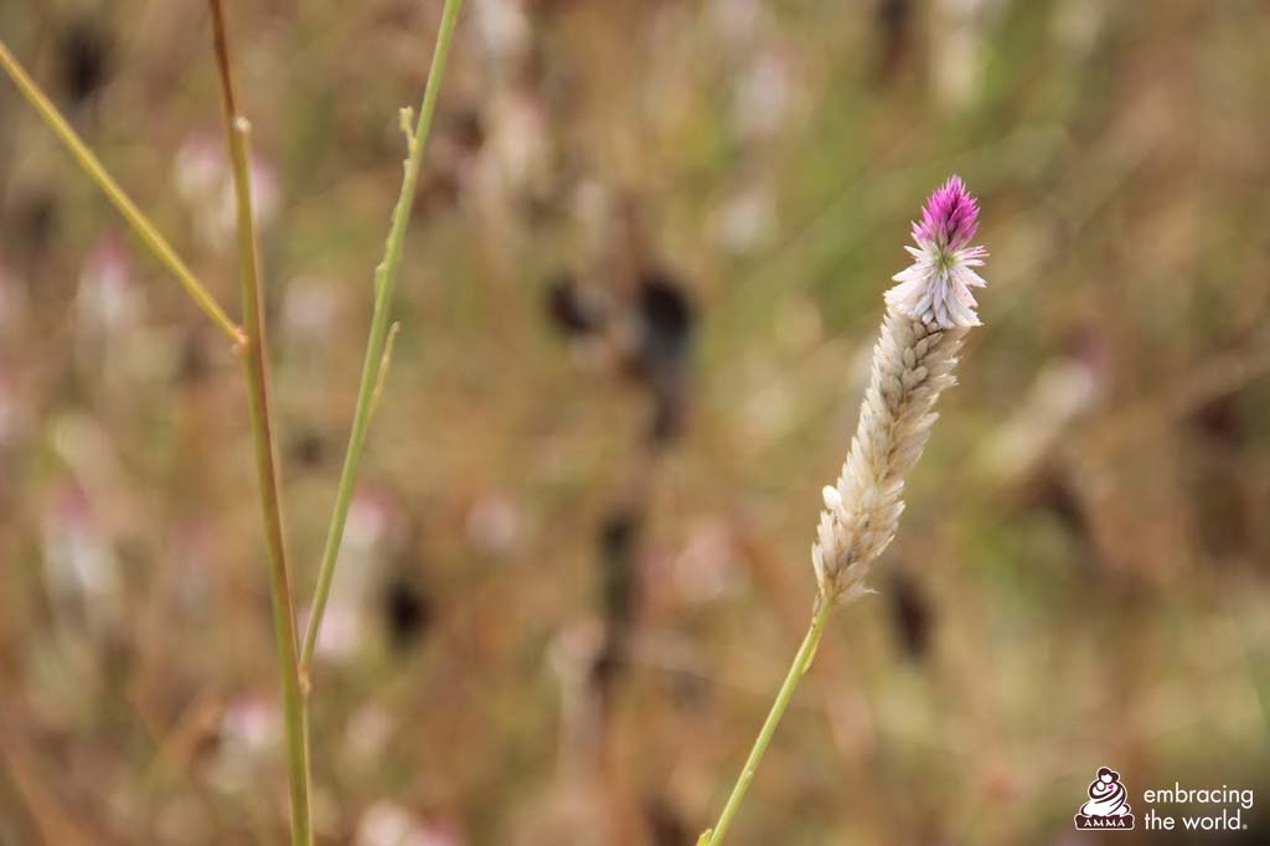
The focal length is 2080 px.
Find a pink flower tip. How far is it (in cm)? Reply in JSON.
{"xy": [943, 262], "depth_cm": 43.7}
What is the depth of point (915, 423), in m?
0.443
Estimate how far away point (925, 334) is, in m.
0.434
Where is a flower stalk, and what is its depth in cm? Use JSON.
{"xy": [886, 431], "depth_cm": 44.5}
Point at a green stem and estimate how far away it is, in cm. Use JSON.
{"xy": [772, 722], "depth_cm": 44.9}
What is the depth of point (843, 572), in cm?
45.4
